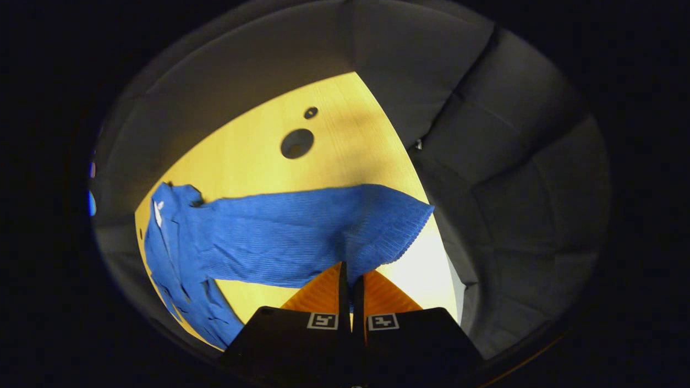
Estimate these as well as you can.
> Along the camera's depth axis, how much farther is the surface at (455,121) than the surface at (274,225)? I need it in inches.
8 in
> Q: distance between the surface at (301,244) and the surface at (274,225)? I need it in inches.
2 in
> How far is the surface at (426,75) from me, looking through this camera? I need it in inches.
11 in
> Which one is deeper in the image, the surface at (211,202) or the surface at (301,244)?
The surface at (211,202)
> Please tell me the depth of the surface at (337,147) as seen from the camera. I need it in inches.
9 in
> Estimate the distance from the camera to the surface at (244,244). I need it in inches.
9 in
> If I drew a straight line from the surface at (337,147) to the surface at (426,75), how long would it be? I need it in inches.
13 in
